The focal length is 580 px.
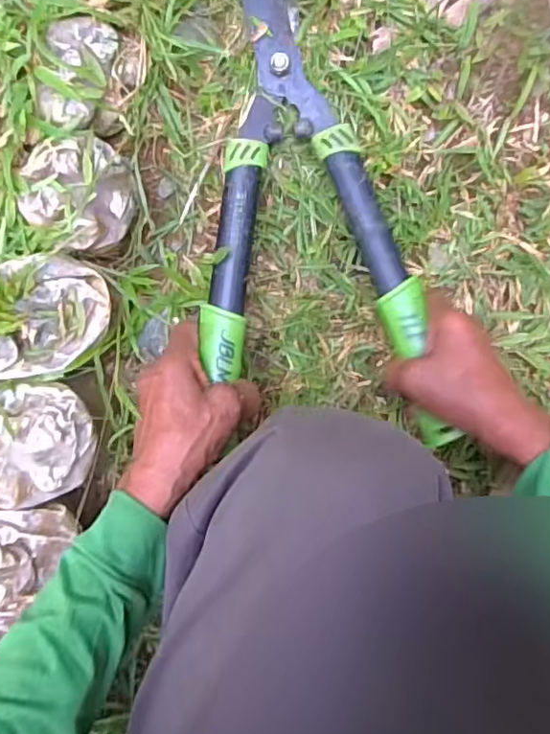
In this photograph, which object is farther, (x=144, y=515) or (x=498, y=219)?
(x=498, y=219)

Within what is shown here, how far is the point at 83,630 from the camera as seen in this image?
0.38m

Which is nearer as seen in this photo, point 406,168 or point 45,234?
point 45,234

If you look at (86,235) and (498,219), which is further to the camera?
(498,219)

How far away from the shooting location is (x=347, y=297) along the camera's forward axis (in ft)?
1.69

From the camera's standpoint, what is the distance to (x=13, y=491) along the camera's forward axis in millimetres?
463

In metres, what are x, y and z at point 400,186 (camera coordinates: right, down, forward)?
(0.110, -0.160, 0.491)

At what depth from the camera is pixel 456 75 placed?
1.540 feet

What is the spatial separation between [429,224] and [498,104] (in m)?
0.12

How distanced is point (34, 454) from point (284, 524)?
228 mm

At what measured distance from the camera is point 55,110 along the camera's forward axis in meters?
0.43

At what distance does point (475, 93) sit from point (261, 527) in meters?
0.39

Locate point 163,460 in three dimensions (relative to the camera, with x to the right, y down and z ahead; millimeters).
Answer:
(-75, 59, 414)

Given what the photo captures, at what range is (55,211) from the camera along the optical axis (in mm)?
438

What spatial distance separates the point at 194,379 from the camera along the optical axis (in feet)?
1.42

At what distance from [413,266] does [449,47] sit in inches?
7.53

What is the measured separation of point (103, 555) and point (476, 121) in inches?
17.13

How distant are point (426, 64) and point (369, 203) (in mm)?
134

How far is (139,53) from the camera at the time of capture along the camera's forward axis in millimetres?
432

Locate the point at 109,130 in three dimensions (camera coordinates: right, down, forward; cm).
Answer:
(-13.6, -19.5, 45.5)

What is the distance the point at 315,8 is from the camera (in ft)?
1.49
